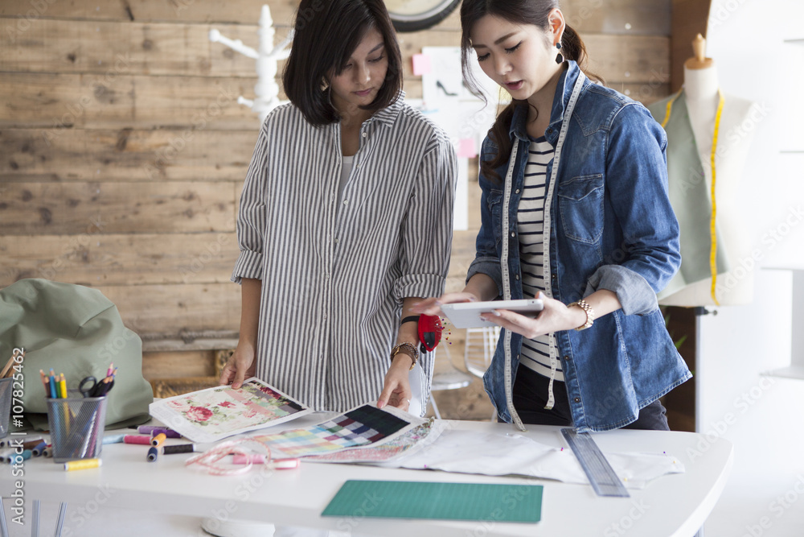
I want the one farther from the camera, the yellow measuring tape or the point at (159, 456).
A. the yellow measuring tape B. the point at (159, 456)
A

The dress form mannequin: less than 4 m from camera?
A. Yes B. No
A

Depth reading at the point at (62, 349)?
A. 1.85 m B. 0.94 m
A

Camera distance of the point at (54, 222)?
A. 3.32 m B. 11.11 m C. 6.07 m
A

